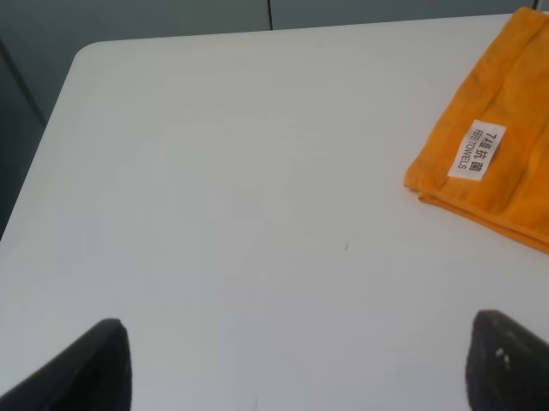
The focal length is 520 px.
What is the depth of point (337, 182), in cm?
50.5
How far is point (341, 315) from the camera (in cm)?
41.5
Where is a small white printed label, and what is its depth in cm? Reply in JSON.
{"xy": [478, 151], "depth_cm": 50.7}
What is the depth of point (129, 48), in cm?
67.7
